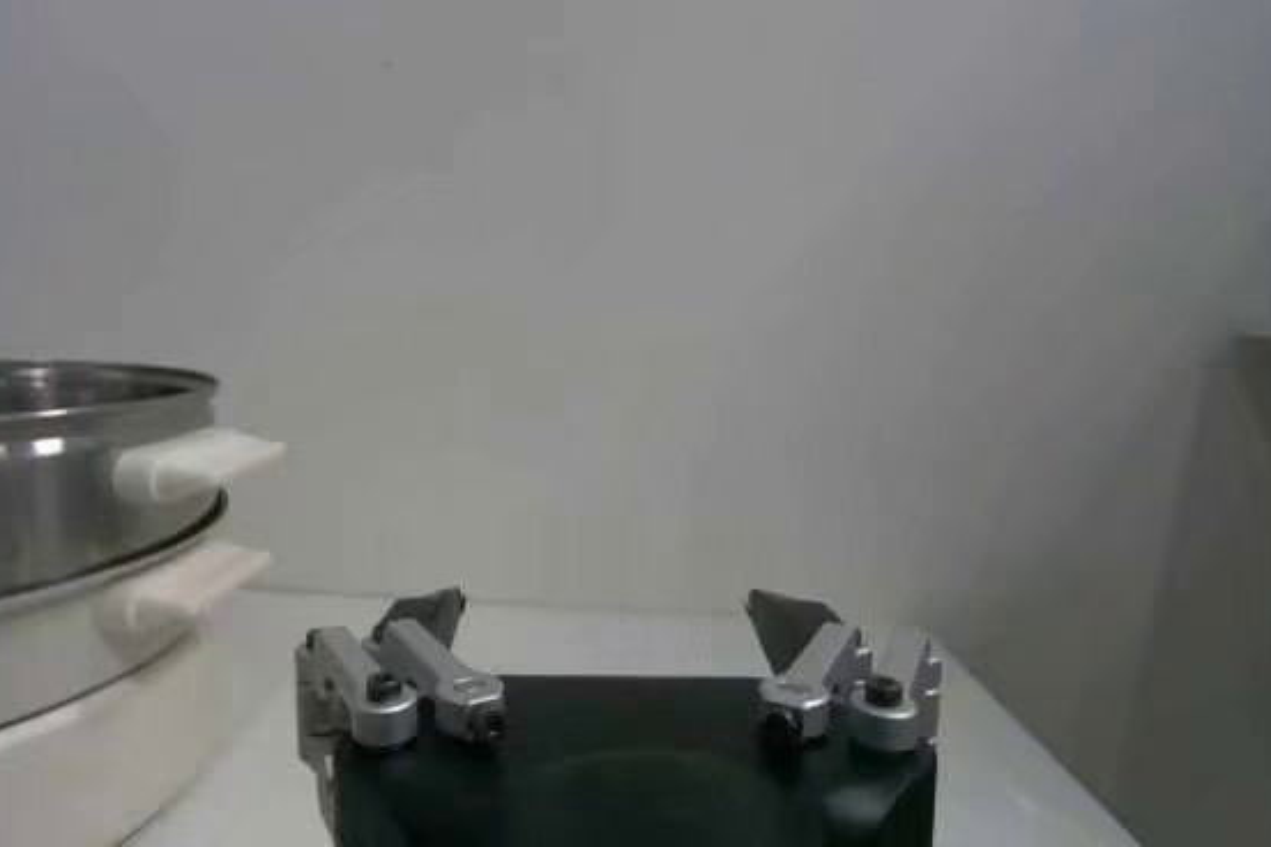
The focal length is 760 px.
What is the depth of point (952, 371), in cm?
63.1
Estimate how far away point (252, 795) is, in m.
0.42
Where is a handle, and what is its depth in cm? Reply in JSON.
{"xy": [173, 468], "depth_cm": 33.6}
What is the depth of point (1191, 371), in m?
0.62
